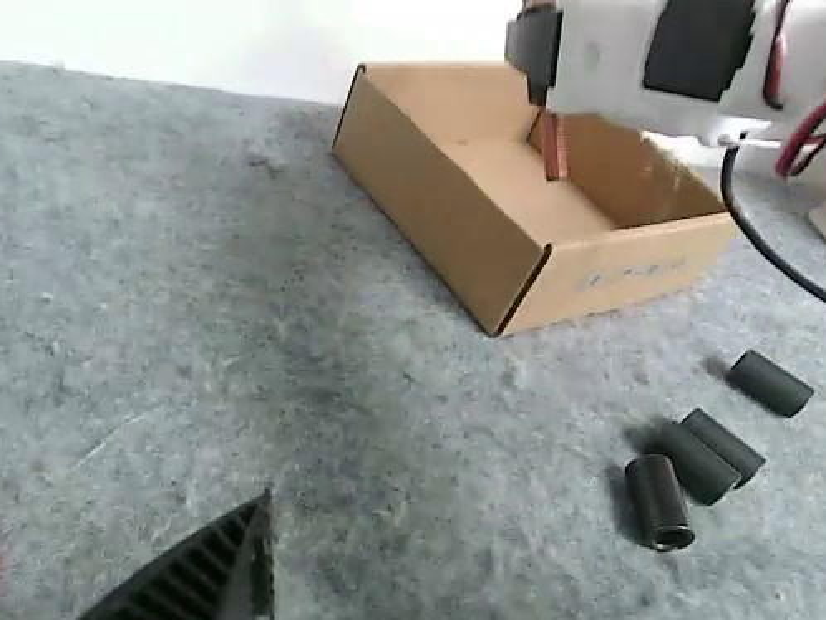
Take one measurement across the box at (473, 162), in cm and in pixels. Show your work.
Actual size ≈ 19.3 cm
Endpoints: (355, 73), (652, 297)
Size in the image = sqrt((652 - 355)^2 + (297 - 73)^2) = 372 px
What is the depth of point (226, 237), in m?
0.34
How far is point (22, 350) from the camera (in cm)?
26.9
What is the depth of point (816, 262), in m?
0.49
